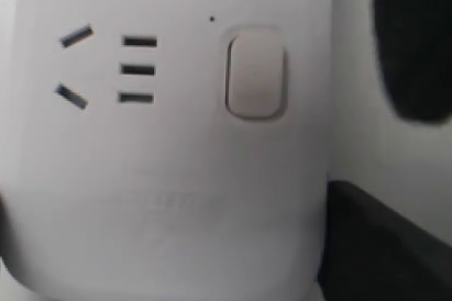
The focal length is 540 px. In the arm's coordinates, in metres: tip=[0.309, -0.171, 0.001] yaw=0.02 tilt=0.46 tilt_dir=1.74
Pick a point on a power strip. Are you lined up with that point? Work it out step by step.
Power strip: at (163, 184)
Where the gripper would land: (162, 244)
Offset right in the image ~ 0.001 m
Offset up in the image ~ 0.014 m
Image right, in the arm's axes = (cos(yaw), sin(yaw)) = (cos(0.02), sin(0.02)) = (1.000, 0.020)
Image up, in the arm's axes = (-sin(yaw), cos(yaw)) = (-0.020, 1.000)
Move = offset right * image right + offset up * image up = 0.001 * (1.000, 0.020) + 0.014 * (-0.020, 1.000) = (0.001, 0.014) m
Goal = tip + move = (0.309, -0.171) + (0.001, 0.014) = (0.310, -0.157) m
Length of the move = sqrt(0.001**2 + 0.014**2) = 0.014 m
Lined up (within 0.02 m)? 0.014 < 0.02, so yes
